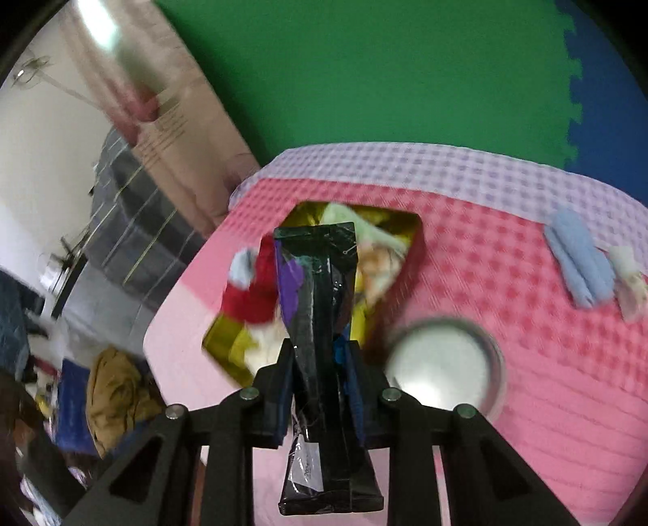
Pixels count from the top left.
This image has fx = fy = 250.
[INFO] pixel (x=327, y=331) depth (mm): 105
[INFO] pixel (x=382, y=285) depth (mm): 223
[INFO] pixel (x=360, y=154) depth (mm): 434
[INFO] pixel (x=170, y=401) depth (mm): 290
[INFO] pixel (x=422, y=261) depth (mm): 260
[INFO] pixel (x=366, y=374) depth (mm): 92
